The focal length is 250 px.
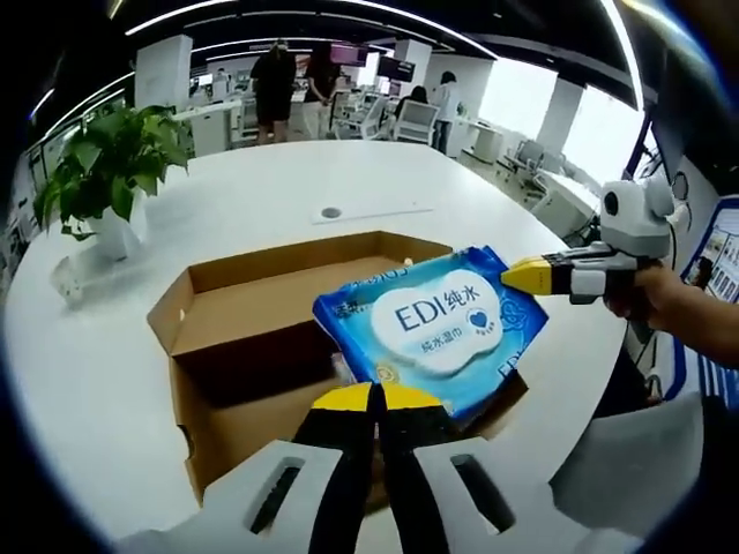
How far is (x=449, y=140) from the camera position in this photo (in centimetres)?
352.4

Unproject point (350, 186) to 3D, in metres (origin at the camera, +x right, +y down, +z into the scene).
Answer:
(-0.071, -0.229, 0.599)

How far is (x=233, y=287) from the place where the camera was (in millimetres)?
288

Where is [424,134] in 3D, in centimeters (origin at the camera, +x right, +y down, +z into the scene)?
(58.2, -177.0, 267.6)

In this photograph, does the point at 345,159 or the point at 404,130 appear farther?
the point at 404,130

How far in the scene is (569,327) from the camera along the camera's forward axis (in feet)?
1.229

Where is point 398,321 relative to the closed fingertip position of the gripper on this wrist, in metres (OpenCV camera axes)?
(0.017, -0.019, 0.039)

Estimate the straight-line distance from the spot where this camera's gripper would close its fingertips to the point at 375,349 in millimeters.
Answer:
25

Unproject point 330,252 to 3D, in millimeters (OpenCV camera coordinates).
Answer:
(-70, -34, 356)

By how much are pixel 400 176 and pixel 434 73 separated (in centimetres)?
652.7

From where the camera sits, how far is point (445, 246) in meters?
0.278

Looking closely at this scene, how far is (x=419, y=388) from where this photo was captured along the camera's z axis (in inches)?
5.46

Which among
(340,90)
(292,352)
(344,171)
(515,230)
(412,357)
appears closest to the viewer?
(412,357)

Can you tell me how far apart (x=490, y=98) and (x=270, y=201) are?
19.538 ft

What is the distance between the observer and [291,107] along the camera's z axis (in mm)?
2236

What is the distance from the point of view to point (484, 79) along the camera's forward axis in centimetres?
389.1

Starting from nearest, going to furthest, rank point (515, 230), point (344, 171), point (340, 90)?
point (515, 230), point (344, 171), point (340, 90)

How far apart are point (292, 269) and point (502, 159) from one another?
5.163m

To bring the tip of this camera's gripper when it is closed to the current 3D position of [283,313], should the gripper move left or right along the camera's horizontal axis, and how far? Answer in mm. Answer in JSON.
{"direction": "left", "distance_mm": 87}

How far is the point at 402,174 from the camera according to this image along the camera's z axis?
0.719 m

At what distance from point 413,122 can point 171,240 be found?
9.686 feet

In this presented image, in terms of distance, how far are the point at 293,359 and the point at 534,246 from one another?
63.3 centimetres

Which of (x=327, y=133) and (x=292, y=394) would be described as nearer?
(x=292, y=394)

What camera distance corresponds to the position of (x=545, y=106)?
3.105 meters

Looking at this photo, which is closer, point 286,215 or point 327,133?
point 286,215

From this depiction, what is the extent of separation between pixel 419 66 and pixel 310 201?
6706mm

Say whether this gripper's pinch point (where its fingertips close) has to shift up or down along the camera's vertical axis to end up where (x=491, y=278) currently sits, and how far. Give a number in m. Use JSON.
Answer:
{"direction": "up", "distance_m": 0.047}
